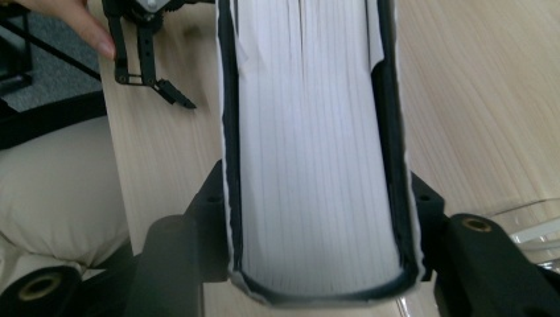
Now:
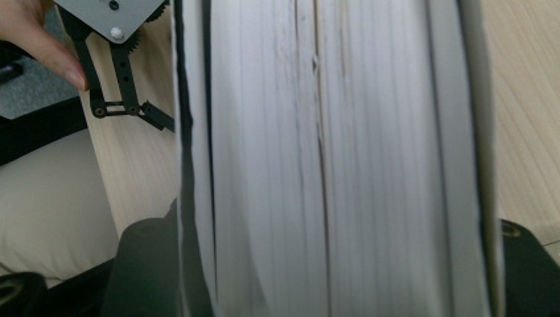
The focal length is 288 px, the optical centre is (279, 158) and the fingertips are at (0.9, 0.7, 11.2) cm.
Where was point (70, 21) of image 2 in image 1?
[109, 1]
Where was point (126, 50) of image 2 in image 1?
[150, 31]
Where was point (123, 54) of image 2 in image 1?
[148, 34]
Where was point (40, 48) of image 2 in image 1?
[80, 22]
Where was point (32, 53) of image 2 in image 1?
[73, 26]
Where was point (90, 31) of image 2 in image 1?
[125, 9]
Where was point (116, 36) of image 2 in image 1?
[151, 4]
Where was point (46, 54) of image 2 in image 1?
[85, 28]
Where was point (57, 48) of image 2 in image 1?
[94, 23]
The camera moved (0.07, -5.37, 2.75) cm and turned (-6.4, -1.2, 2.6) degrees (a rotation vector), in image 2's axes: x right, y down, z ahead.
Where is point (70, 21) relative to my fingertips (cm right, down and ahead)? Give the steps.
Match in image 1: (109, 1)
Lens distortion: small
With the camera's turn undone = (109, 1) rotated by (6.4, 1.2, -2.6) degrees = (98, -33)
Disparity in y = -33 − 21 = -54 px
Pixels from centre = -33 − 158 = -191 px
Depth = (focal length × move down − pixels from centre × move ahead) ÷ disparity = (288 × (-5.37) − (-191) × 2.75) ÷ (-54) = (-1546.56 − (-525.25)) ÷ (-54) = -1021.31 ÷ (-54) = 18.9 cm
Right of the camera ≈ -13.9 cm
Down from the camera ≈ -9.1 cm
From the fingertips = (right, down, depth) − fingertips = (-13.9, -9.1, 18.9) − (0.9, 0.7, 11.2) = (-14.8, -9.8, 7.7) cm
Between the fingers? no
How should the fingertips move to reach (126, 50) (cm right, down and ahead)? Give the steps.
Match in image 1: (150, 31)
Lens distortion: small
With the camera's turn undone = (150, 31) rotated by (6.4, 1.2, -2.6) degrees = (143, -2)
Disparity in y = -2 − 50 = -52 px
Pixels from centre = -2 − 158 = -160 px
Depth = (focal length × move down − pixels from centre × move ahead) ÷ disparity = (288 × (-5.37) − (-160) × 2.75) ÷ (-52) = (-1546.56 − (-440)) ÷ (-52) = -1106.56 ÷ (-52) = 21.3 cm
Right of the camera ≈ -11.5 cm
Down from the camera ≈ -8.0 cm
From the fingertips = (right, down, depth) − fingertips = (-11.5, -8.0, 21.3) − (0.9, 0.7, 11.2) = (-12.4, -8.7, 10.1) cm
Between the fingers? no
